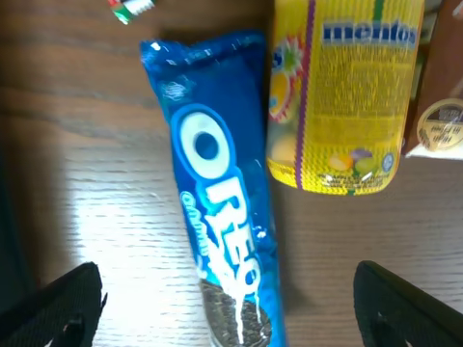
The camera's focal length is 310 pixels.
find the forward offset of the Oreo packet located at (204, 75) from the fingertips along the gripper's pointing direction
6.8 centimeters from the fingertips.
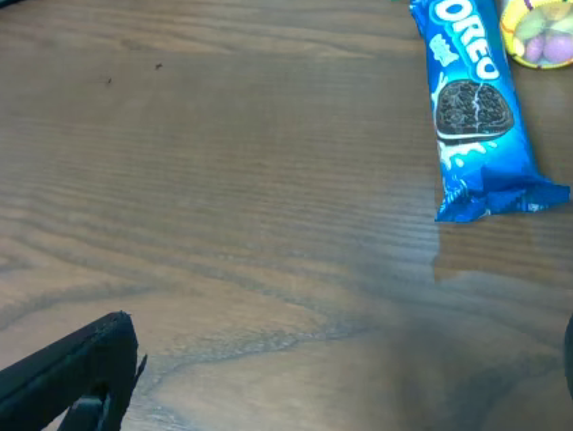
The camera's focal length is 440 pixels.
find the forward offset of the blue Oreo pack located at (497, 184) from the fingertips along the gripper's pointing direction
10.8 centimeters from the fingertips.
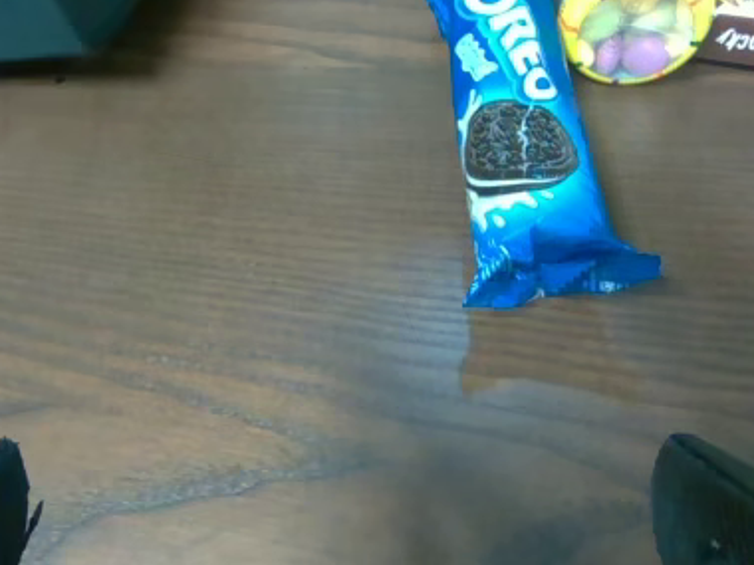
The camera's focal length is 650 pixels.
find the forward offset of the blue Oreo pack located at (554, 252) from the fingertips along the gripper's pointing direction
10.8 centimeters from the fingertips.
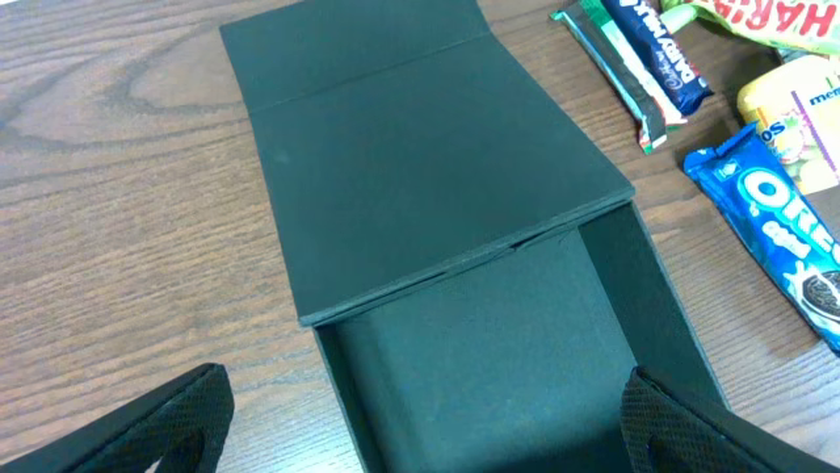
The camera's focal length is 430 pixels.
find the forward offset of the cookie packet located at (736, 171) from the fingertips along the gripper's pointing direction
22.3 centimeters from the fingertips.
